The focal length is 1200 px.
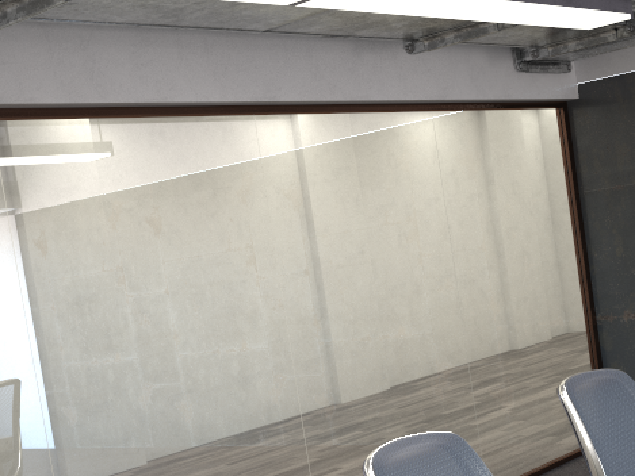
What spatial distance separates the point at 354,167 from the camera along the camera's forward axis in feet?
22.0

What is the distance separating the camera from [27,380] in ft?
16.2

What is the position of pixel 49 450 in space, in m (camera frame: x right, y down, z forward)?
(-1.12, 0.89, 4.96)

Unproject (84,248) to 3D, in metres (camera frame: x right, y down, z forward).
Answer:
(-1.01, 0.05, 5.24)

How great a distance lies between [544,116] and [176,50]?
11.4 feet

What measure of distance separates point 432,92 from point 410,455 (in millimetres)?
4424

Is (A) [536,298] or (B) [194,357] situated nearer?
(B) [194,357]

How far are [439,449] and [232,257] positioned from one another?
3003 mm

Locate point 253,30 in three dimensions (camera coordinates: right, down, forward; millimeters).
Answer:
(-282, -916, 5436)

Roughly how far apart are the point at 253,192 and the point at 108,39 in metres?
1.14

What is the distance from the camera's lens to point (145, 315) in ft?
17.9

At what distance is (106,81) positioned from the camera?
17.4 feet

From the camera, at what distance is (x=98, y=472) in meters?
5.13

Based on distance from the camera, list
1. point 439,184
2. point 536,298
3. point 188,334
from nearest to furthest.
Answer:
point 188,334 < point 439,184 < point 536,298

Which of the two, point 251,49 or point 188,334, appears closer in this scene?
point 188,334

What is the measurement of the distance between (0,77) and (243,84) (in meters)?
1.39

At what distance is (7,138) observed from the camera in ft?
16.5

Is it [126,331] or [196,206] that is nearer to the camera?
[126,331]

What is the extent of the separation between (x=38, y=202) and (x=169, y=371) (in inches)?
39.2

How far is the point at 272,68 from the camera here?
6110 millimetres

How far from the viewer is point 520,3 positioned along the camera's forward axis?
457cm

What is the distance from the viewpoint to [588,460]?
11.4ft

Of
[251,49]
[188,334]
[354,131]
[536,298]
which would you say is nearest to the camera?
[188,334]
